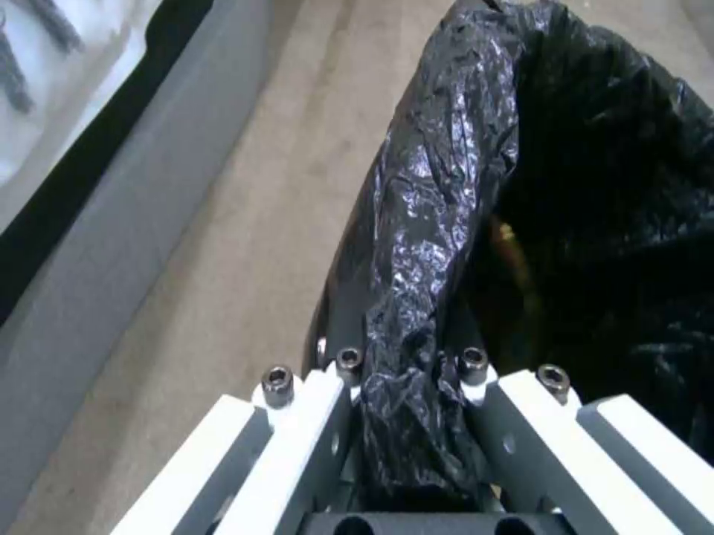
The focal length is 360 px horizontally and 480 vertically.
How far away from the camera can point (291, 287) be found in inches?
24.31

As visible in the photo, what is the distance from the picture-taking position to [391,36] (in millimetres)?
1011

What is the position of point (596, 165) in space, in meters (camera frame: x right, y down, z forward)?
(0.116, -0.039, 0.177)

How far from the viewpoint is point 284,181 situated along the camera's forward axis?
2.431 feet

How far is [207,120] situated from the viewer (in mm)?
674

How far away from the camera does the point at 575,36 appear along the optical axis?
14.4 centimetres

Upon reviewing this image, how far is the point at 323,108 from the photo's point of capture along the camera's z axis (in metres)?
0.857

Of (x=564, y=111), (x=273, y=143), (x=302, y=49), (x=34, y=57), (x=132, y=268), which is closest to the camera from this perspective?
(x=564, y=111)

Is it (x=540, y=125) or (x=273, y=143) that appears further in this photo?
(x=273, y=143)

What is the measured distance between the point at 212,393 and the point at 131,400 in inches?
4.65

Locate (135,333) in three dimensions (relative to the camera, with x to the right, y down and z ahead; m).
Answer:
(-0.358, 0.075, 0.578)

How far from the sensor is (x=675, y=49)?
97.2cm

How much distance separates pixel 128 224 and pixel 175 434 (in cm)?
23.9

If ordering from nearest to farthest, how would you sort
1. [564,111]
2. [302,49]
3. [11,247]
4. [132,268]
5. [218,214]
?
[564,111], [11,247], [132,268], [218,214], [302,49]

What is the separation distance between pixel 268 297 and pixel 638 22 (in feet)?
3.911

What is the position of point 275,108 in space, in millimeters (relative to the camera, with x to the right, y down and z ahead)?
(-199, -287, 859)

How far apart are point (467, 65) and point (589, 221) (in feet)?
0.373

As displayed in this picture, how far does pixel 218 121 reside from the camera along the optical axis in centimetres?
71.4

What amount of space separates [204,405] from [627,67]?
1.789 ft

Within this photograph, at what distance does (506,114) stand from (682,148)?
0.348 feet

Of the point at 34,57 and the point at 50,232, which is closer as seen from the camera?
the point at 34,57

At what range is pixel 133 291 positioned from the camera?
0.574m

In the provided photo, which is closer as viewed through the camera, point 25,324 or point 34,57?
point 34,57
